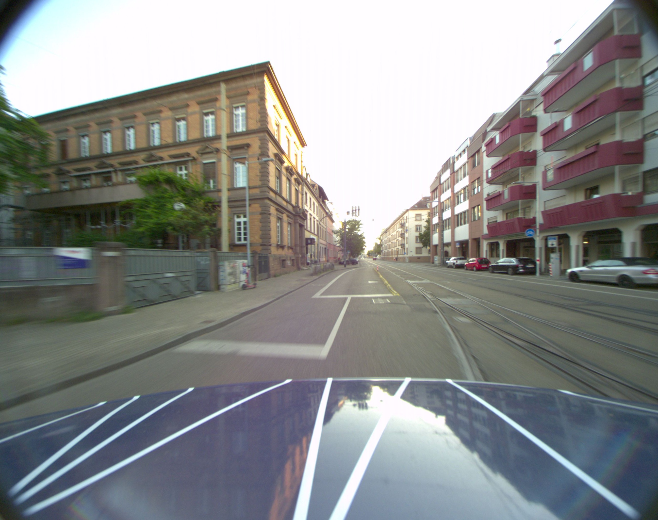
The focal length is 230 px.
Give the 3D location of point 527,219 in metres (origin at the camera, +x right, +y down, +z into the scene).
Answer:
(16.38, -3.58, 19.19)

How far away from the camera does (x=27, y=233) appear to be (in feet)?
78.4

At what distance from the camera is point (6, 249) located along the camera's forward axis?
20.0 meters

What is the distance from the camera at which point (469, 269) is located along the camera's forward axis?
25228mm

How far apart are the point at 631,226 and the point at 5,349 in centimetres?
2426

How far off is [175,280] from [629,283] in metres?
19.4

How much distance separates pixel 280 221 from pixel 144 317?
14851 millimetres

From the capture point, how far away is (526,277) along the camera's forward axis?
1625 cm

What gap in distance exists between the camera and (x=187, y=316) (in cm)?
695

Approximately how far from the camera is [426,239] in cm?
5877

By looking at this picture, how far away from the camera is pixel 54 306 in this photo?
560 centimetres

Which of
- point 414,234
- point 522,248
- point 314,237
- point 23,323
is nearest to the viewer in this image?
point 23,323

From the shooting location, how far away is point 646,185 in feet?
43.4

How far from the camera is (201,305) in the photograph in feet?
27.6

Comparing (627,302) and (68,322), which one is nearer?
(68,322)

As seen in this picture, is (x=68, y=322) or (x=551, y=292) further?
(x=551, y=292)

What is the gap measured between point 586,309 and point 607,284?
8341 millimetres

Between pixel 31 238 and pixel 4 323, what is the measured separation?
101 feet

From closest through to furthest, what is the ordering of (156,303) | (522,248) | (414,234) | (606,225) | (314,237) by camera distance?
1. (156,303)
2. (606,225)
3. (522,248)
4. (314,237)
5. (414,234)

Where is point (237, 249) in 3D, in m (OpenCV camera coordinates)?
(-7.12, -0.97, 17.76)

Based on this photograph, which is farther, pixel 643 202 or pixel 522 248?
pixel 522 248

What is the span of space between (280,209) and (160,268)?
13202 mm

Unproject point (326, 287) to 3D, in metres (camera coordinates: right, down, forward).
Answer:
(-0.23, 1.50, 13.94)
